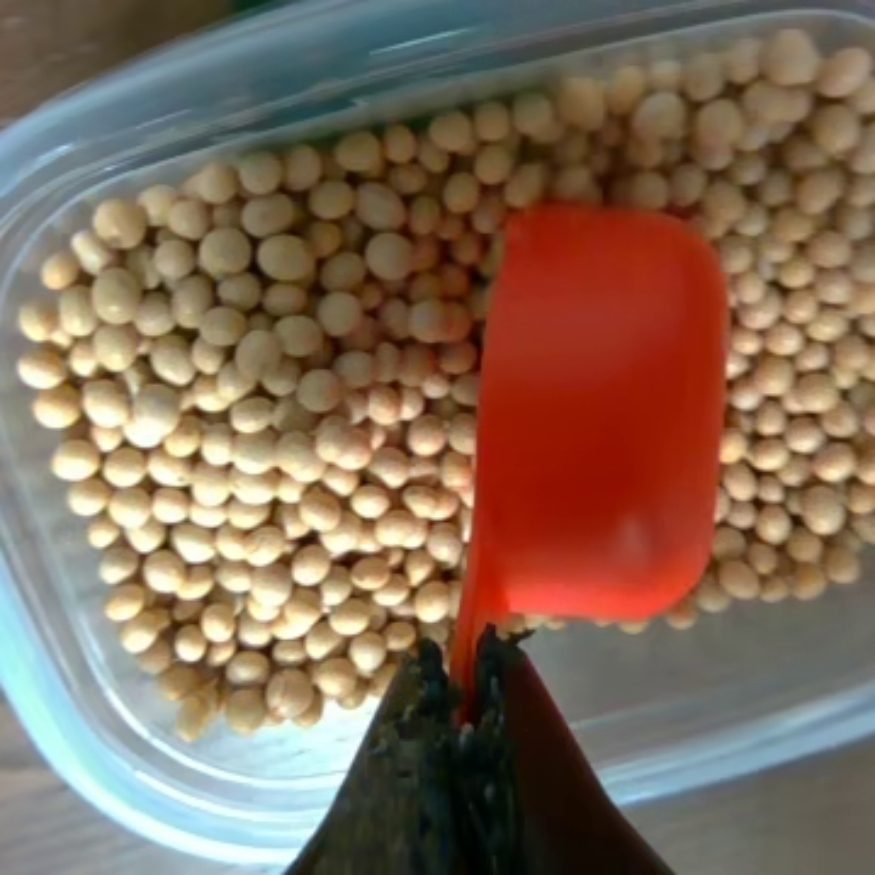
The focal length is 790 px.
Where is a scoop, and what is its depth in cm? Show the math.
Pixel: (606, 326)
Edge pixels: (580, 615), (622, 209)
Apparent size = sqrt((622 - 580)^2 + (615 - 209)^2) = 408 px
Actual size: about 5.6 cm
Distance from the camera = focal length * actual size / apparent size = 790 * 5.6 / 408 = 10.8 cm
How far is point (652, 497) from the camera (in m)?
0.103
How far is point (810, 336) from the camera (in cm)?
12.9
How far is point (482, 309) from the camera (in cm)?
12.0
